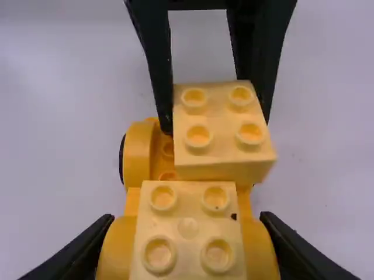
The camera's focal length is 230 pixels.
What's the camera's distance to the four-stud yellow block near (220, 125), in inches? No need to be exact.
3 in
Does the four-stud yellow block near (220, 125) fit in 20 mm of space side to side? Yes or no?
No
